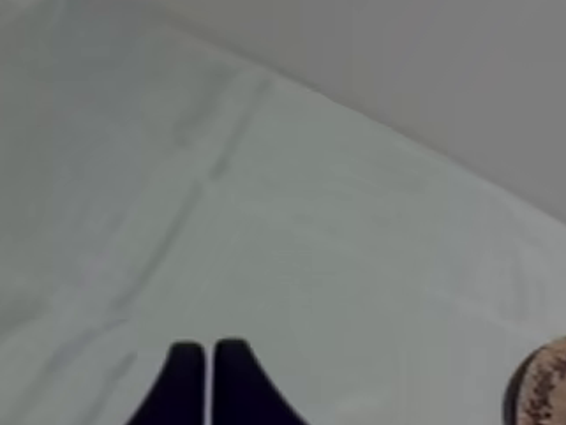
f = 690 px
From the lens, the board at (x=545, y=406) is about 44.8 cm away.
The camera sees the surface at (x=215, y=214) at a depth of 48.3 cm.
Relative to the camera, the surface at (x=67, y=0) sits at a depth of 65.8 cm.
